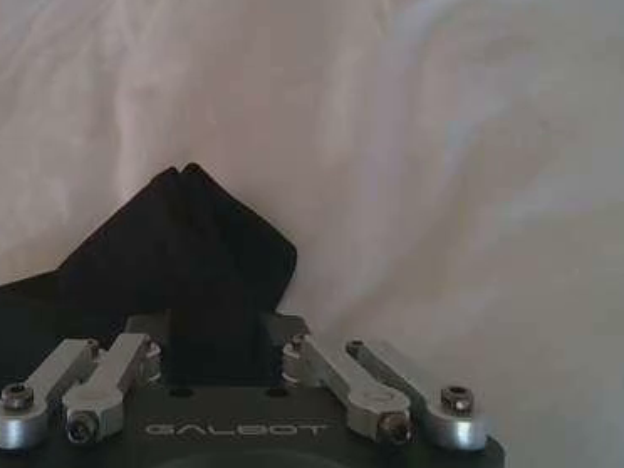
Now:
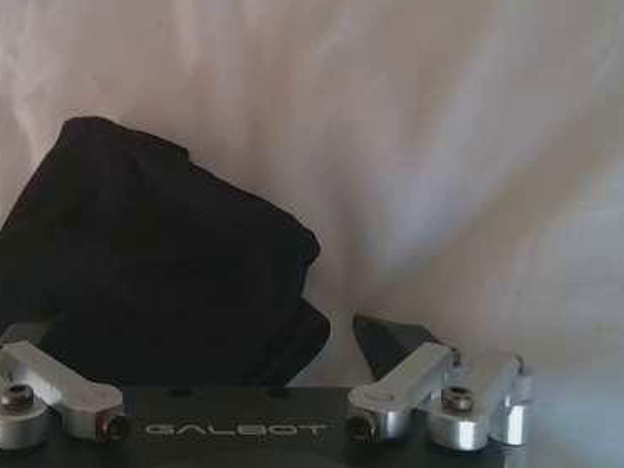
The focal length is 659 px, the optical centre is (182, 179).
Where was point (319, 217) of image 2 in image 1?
hidden
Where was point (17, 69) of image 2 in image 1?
[134, 50]
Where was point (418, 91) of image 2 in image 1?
out of view
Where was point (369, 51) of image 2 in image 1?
[571, 246]
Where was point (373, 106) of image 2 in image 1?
[555, 328]
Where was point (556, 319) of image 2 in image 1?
out of view
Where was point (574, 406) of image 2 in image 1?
out of view
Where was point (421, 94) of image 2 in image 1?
out of view
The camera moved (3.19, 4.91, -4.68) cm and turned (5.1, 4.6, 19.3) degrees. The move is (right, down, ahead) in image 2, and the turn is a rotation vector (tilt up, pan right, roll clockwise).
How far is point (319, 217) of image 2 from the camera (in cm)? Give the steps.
Same point in image 1: hidden, so can't triangulate
Depth ≈ 22.4 cm
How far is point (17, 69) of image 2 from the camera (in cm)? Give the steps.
Same point in image 1: (134, 50)
Lens distortion: small
Corrected for the turn = (134, 50) rotated by (-5.1, -4.6, -19.3) degrees = (52, 140)
Shift in y = 140 - 69 = 71 px
Pixels from centre = 140 - 179 = -39 px
Depth = (focal length * move down - pixels from centre * move ahead) / shift = (659 * 4.91 - (-39) * (-4.68)) / 71 = (3235.69 - 182.52) / 71 = 3053.17 / 71 = 43.0 cm
